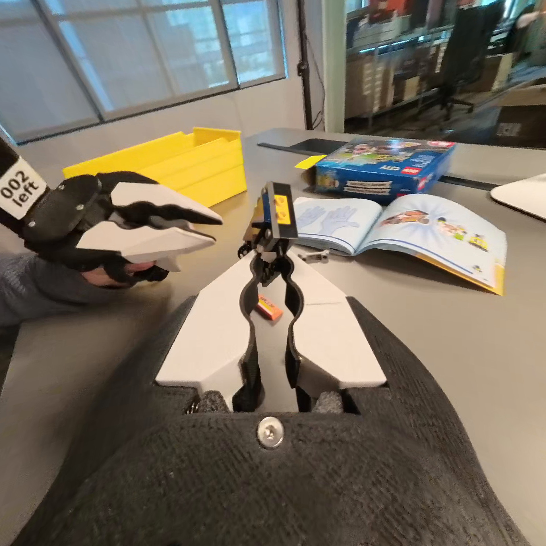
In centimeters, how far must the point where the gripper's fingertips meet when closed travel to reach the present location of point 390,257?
16.0

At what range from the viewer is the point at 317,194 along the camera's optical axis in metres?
0.392

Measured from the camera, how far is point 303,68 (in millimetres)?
783

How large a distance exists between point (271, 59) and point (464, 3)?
118.87 inches

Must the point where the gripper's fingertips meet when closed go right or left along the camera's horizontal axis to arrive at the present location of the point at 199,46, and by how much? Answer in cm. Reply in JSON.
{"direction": "left", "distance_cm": 76.3}

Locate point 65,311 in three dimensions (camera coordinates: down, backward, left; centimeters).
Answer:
(4.6, -27.4, 24.9)

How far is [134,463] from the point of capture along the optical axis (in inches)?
1.79

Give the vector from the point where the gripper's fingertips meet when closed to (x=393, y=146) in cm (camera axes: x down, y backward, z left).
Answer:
(-18.8, -21.1, -19.2)

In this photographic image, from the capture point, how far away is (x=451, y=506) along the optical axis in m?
0.040

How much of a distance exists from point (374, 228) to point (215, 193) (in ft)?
0.944

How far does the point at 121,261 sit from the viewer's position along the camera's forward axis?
6.57 inches

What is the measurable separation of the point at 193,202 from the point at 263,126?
3.457m

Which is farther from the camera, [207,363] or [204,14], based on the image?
[204,14]

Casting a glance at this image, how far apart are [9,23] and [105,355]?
9.966ft

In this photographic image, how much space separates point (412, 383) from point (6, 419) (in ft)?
0.980

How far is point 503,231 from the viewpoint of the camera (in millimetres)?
248

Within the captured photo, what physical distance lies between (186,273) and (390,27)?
12.851 ft

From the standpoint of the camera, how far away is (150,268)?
21.9 cm

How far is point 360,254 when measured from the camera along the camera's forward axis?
0.262m

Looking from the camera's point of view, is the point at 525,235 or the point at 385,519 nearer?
the point at 385,519

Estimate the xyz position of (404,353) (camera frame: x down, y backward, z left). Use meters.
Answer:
(0.025, -0.072, -0.041)

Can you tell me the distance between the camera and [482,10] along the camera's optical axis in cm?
225.9

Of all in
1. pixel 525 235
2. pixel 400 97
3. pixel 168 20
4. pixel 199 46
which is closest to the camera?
pixel 525 235

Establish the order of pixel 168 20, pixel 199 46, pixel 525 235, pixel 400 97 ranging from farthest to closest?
1. pixel 400 97
2. pixel 199 46
3. pixel 168 20
4. pixel 525 235

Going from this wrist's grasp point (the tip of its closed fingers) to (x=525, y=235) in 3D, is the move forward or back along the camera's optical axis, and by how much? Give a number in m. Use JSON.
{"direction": "forward", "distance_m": 0.084}

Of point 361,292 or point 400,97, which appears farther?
point 400,97

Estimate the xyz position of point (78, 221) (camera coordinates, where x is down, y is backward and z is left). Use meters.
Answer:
(-0.039, -0.177, 0.151)
